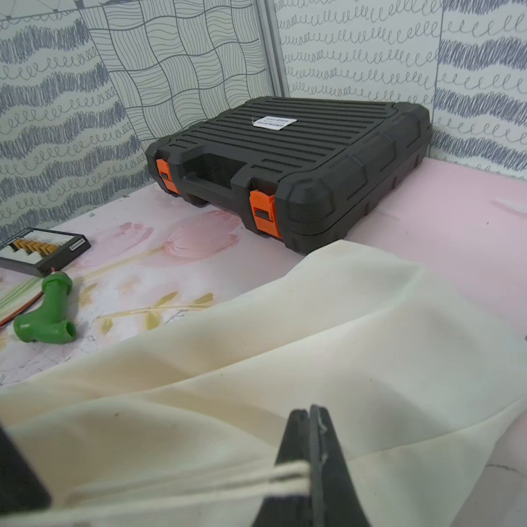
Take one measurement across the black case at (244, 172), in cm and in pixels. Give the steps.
Actual size ≈ 38.6 cm
Endpoints: (149, 169), (401, 179)
Size in the image = √((401 − 149)² + (179 − 169)²) = 252 px
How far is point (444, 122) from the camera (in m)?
0.45
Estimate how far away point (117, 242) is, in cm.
42.6
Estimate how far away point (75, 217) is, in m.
0.56
